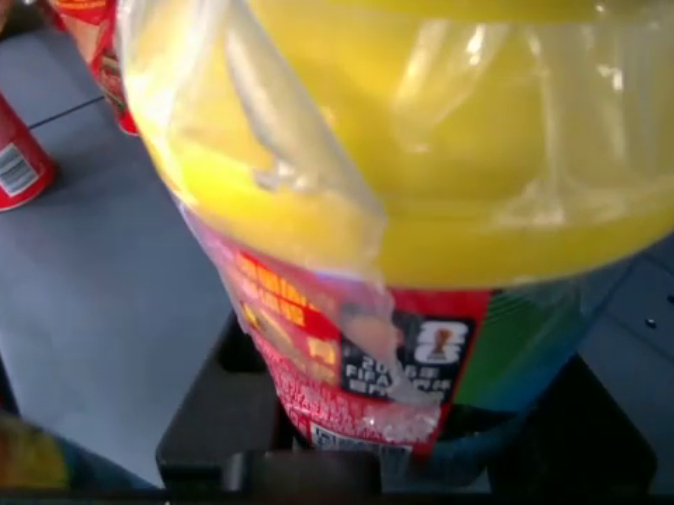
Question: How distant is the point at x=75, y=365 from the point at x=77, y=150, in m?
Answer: 0.200 m

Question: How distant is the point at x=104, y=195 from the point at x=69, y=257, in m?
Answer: 0.057 m

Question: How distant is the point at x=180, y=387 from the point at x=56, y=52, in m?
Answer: 0.428 m

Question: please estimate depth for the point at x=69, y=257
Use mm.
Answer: Roughly 306 mm from the viewpoint.

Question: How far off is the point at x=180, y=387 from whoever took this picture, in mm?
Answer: Its depth is about 244 mm.

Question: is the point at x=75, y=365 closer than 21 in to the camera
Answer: Yes.

